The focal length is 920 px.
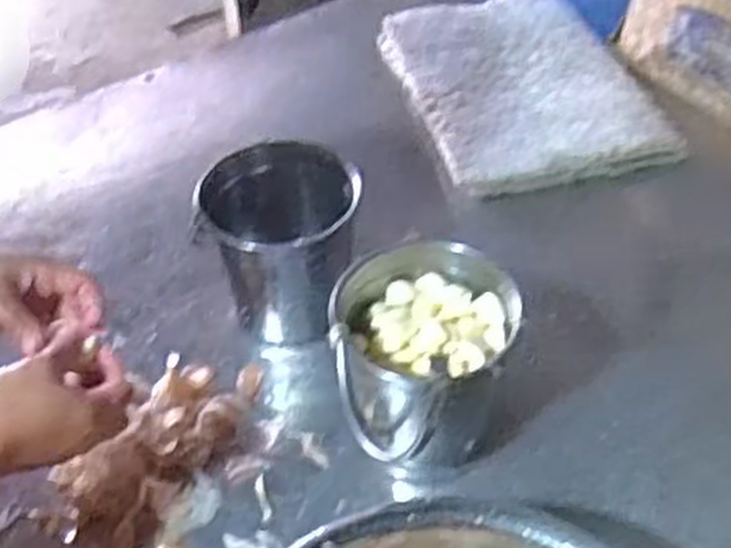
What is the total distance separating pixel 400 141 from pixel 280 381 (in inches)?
12.68

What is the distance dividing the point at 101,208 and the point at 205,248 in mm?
218

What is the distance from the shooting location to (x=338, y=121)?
3.343 ft

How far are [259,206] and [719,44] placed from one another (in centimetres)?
50.8

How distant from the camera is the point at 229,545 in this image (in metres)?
0.684

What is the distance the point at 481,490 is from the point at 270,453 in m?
0.168

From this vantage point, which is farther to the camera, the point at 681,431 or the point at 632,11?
the point at 632,11

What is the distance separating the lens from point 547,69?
104.9cm

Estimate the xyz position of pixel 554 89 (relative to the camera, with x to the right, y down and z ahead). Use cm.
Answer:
(20.8, -20.4, 102.4)

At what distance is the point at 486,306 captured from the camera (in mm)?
697

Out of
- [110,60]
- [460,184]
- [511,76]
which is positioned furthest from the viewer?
[110,60]

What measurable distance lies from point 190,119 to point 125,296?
10.67 inches

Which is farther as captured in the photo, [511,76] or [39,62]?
[39,62]

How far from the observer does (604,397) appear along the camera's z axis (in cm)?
75.4

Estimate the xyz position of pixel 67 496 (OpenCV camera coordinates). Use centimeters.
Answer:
(-22.8, 17.0, 70.3)

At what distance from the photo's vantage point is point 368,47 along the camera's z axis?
44.84 inches

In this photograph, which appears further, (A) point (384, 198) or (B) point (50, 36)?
(B) point (50, 36)

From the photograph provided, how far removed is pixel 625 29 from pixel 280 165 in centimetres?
51.8

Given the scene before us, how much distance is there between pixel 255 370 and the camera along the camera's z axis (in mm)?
786

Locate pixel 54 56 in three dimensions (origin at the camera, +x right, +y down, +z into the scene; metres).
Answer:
(-0.892, -0.626, 2.619)

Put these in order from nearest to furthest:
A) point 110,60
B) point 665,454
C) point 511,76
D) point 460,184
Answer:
point 665,454, point 460,184, point 511,76, point 110,60

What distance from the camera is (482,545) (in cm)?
59.9

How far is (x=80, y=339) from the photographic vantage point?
24.56 inches
